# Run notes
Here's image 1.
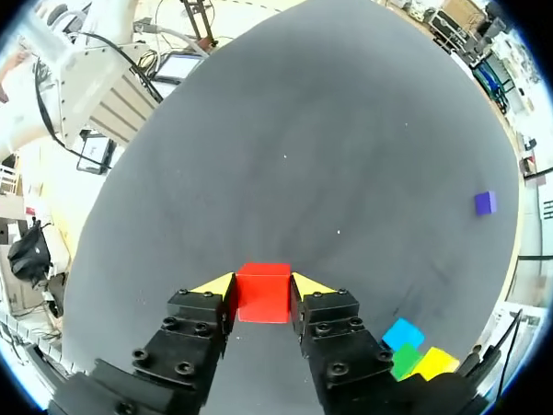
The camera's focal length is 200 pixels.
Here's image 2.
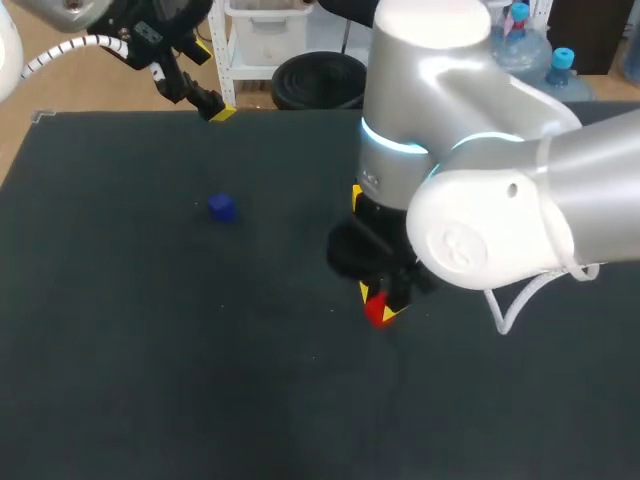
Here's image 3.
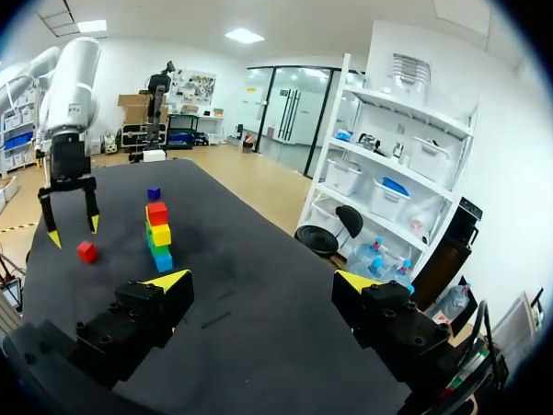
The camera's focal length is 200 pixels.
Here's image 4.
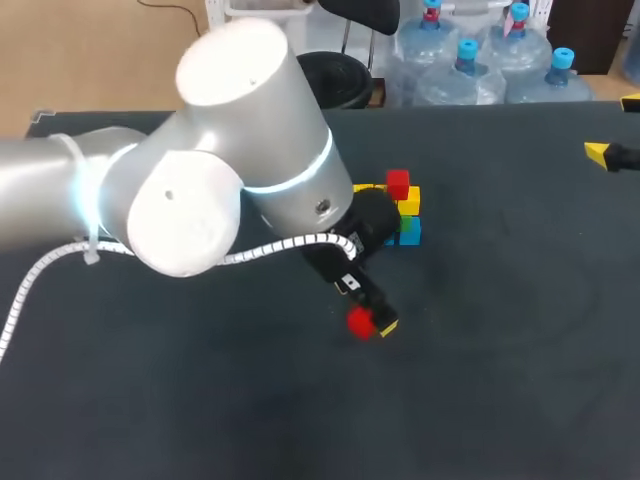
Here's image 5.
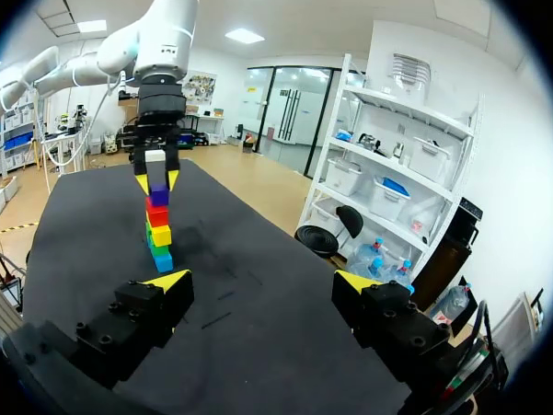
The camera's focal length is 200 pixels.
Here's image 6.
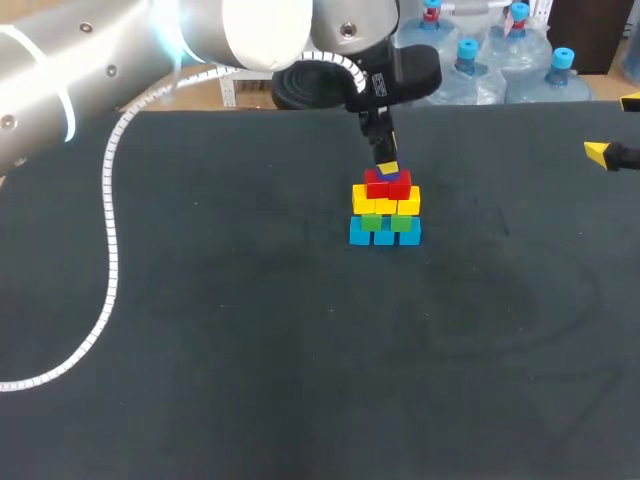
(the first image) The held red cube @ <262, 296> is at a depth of 4 inches.
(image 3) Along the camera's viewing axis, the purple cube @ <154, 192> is 20 inches out.
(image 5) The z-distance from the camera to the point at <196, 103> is 153 inches.
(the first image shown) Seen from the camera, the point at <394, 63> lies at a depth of 7 inches.
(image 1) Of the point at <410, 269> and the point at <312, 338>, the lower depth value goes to the point at <312, 338>.
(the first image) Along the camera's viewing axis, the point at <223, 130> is 6 inches out.
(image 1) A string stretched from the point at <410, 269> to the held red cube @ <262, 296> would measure 6 inches.
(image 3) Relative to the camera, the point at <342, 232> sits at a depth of 61 inches.
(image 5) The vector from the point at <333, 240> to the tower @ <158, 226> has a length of 45 inches.
